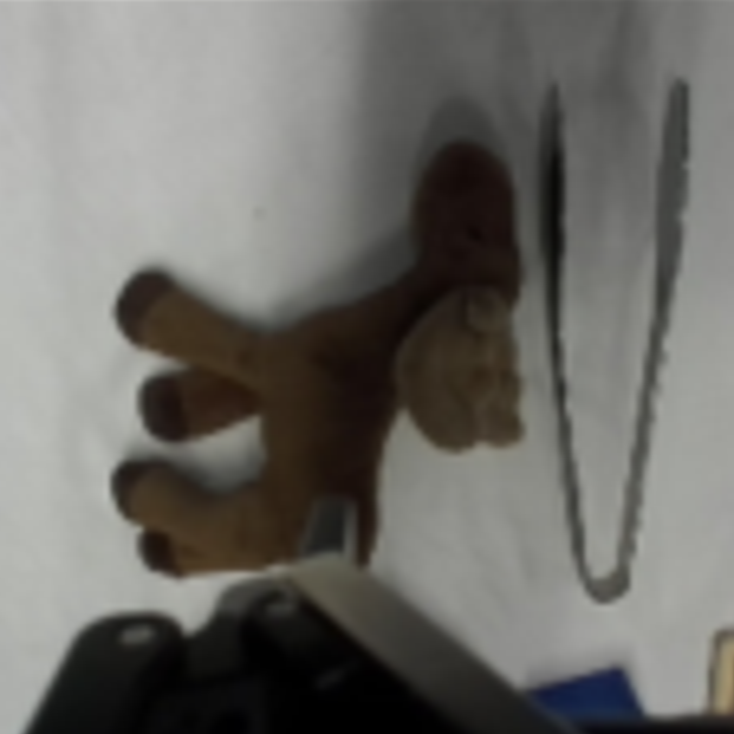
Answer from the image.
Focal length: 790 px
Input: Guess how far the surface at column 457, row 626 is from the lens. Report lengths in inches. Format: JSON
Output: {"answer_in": 15.5}
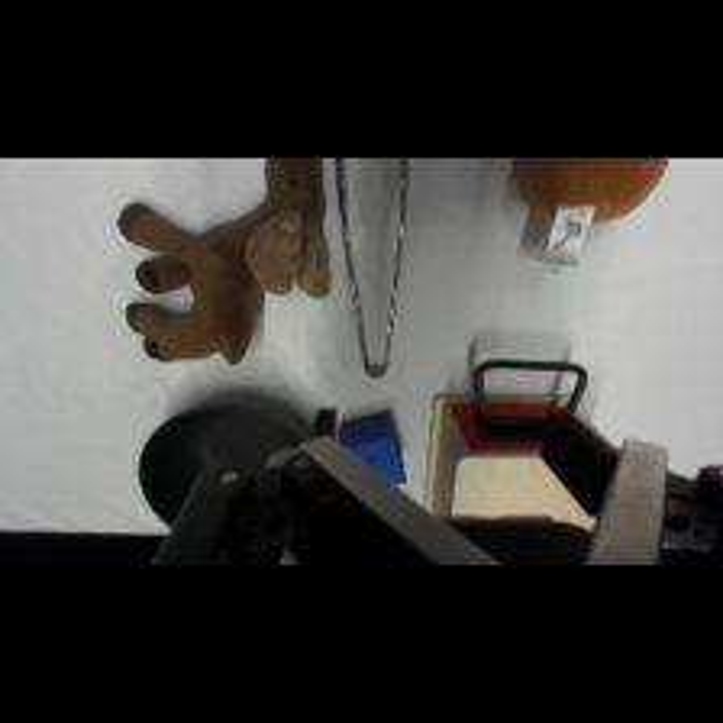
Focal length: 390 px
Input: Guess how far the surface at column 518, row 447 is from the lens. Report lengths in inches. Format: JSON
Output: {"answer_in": 13.4}
